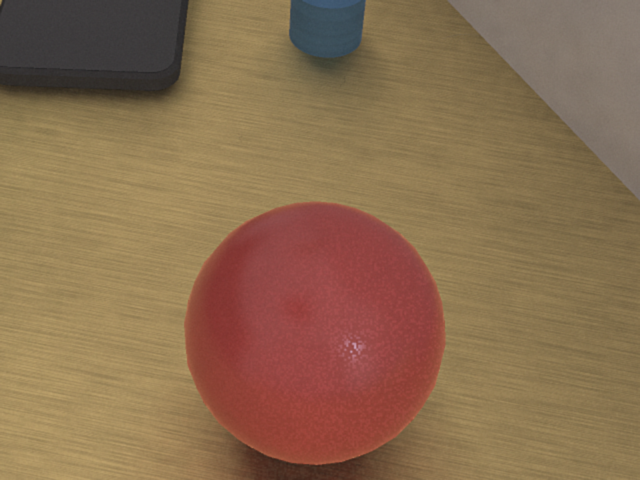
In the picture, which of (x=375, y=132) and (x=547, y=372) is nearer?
(x=547, y=372)

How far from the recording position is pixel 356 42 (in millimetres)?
408

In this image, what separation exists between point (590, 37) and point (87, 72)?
17.7 cm

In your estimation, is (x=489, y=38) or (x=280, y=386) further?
(x=489, y=38)

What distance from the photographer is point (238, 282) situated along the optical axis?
0.246 meters

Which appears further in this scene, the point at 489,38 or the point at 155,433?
the point at 489,38

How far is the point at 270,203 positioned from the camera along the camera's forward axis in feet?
1.146

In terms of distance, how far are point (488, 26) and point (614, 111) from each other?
0.076m

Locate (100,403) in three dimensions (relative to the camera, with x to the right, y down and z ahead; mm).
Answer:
(-61, 45, 292)

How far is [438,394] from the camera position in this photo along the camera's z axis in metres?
0.301

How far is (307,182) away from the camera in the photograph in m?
0.357

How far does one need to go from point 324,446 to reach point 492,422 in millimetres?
66

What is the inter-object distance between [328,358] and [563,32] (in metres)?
0.188

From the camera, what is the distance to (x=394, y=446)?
0.288 m

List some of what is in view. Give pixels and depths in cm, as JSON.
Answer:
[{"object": "ball", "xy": [314, 333], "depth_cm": 23.8}]

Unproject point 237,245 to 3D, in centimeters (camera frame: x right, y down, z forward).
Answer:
(-2.0, 0.1, 25.5)

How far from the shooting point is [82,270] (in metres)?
0.324

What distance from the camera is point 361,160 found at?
0.367m
